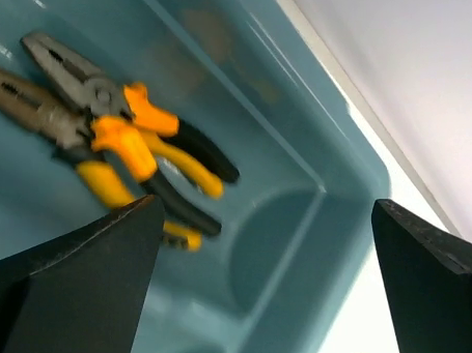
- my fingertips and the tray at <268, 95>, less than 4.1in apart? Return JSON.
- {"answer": true}
